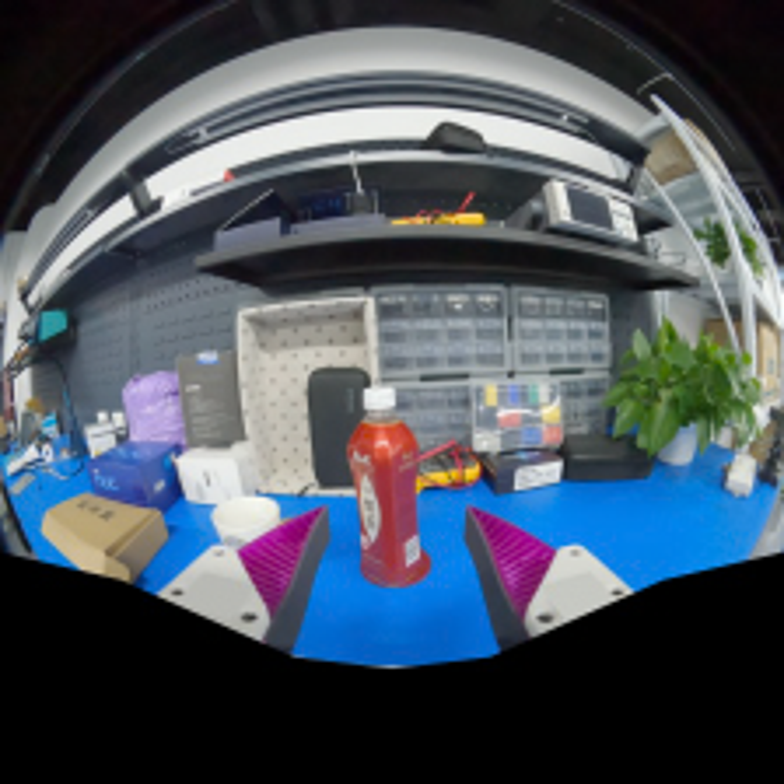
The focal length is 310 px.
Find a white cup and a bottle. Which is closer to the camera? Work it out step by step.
White cup: pixel (246, 519), depth ≈ 35.1 cm
Bottle: pixel (386, 488), depth ≈ 27.0 cm
Depths: 27.0 < 35.1
Answer: bottle
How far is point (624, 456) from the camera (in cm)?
44.3
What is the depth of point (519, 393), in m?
0.579
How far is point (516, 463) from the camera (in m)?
0.518
